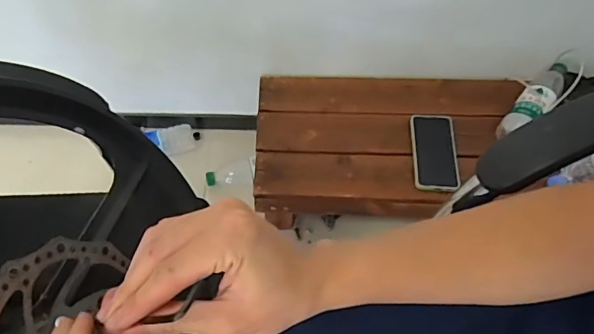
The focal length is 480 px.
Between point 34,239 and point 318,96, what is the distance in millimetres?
633

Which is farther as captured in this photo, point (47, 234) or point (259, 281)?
point (47, 234)

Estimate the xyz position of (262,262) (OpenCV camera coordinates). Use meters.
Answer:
(-0.019, 0.053, 0.265)

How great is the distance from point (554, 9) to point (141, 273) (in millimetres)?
923

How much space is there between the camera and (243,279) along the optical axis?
0.265m

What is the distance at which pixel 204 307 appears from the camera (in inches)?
10.51

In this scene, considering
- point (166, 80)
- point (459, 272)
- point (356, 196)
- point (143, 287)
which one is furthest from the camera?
point (166, 80)

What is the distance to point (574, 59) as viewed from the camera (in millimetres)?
1002

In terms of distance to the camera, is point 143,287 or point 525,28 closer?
point 143,287

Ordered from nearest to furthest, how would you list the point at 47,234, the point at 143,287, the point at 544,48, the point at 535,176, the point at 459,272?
the point at 143,287 < the point at 459,272 < the point at 535,176 < the point at 47,234 < the point at 544,48

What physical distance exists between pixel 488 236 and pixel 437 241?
1.39 inches

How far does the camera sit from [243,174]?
43.10 inches

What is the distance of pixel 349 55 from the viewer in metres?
1.085

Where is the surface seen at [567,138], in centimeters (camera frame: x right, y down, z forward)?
(20.9, -2.1, 39.6)

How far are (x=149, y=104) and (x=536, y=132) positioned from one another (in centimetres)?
91.7

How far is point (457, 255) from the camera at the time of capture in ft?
1.054

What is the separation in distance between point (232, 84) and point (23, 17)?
45.1 centimetres

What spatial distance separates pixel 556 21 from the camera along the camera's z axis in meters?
0.946

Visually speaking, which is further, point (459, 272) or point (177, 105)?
point (177, 105)

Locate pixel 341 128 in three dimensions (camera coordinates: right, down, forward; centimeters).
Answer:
(8.7, -7.7, 98.2)

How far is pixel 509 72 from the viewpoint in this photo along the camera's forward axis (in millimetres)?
1053

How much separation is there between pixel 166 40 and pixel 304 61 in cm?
30.8

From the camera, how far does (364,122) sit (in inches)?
39.03
